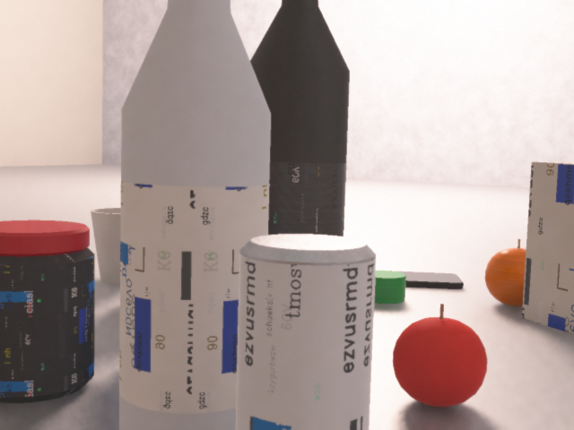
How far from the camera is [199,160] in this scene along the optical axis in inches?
13.87

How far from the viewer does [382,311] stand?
30.47 inches

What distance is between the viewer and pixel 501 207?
2.133 metres

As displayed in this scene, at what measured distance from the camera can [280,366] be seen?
0.273 meters

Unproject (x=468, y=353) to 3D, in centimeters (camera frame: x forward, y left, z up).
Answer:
(47.6, -11.5, -8.8)

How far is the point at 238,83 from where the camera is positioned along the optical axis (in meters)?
0.363

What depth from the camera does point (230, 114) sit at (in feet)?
1.166

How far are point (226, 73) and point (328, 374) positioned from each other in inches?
6.29

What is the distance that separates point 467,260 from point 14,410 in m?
0.799

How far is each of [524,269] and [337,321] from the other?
564 millimetres

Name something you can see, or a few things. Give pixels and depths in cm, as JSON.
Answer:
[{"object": "cap", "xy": [389, 287], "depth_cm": 80.8}, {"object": "jar", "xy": [28, 310], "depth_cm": 47.4}]

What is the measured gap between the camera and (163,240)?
35.7 centimetres

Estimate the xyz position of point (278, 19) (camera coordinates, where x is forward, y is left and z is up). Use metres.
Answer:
(0.619, 0.007, 0.161)

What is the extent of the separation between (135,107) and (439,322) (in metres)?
0.249

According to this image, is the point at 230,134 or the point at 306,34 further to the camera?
the point at 306,34

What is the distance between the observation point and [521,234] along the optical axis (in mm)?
1491
